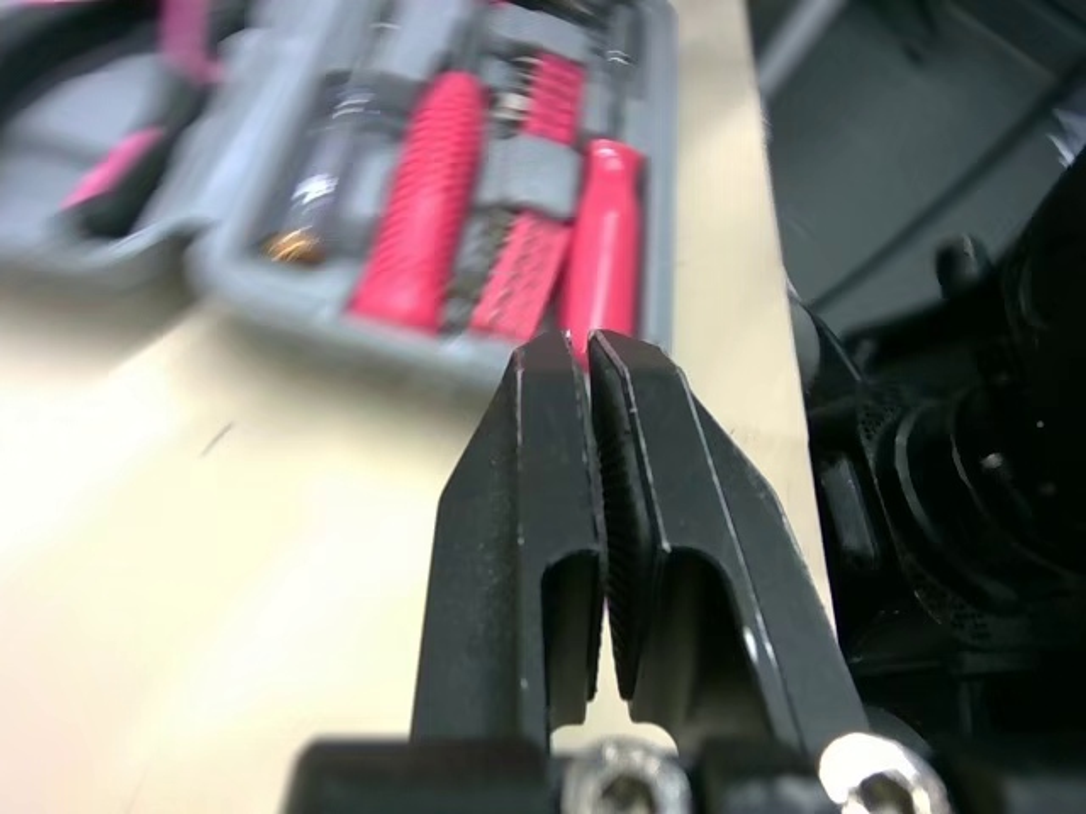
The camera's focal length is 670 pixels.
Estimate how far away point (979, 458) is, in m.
0.253
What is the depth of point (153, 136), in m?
0.189
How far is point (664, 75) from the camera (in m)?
0.262
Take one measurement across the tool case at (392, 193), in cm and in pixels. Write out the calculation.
True span ≈ 14.4 cm
Edge pixels: (202, 193), (672, 193)
Apparent span = 672 - 202 = 470 px
